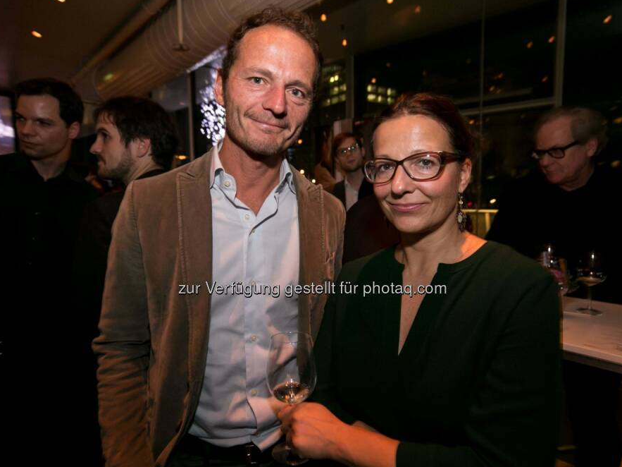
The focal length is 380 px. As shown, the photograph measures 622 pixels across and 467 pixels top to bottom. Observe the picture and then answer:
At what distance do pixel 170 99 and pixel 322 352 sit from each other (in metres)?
7.56

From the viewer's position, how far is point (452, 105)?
1273 mm

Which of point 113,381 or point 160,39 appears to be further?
point 160,39

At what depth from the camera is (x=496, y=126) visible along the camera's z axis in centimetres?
494

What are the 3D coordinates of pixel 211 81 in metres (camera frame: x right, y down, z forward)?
(-1.88, -2.88, 7.29)

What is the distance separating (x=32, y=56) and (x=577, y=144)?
743cm

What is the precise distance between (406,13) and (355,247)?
3827 millimetres

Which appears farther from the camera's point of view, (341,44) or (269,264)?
(341,44)

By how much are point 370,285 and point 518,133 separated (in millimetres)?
4470

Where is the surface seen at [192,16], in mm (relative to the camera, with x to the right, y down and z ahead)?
(-1232, -2261, 4020)

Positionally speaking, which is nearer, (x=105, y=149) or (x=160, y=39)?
(x=105, y=149)

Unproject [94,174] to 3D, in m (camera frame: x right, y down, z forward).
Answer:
(-2.93, -0.80, 5.24)

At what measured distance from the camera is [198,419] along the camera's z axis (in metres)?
1.40

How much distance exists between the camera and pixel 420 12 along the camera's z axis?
188 inches

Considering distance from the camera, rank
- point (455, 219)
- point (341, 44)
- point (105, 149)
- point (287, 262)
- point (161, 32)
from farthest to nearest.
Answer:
point (341, 44), point (161, 32), point (105, 149), point (287, 262), point (455, 219)

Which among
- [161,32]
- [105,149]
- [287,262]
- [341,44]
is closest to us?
[287,262]

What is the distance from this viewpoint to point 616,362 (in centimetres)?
170

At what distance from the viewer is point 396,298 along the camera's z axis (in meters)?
1.26

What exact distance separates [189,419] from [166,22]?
4597 millimetres

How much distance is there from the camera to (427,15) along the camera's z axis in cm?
483

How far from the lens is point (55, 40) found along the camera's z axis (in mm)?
5559

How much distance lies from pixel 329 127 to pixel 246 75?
437 centimetres

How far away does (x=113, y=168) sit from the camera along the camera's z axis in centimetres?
240
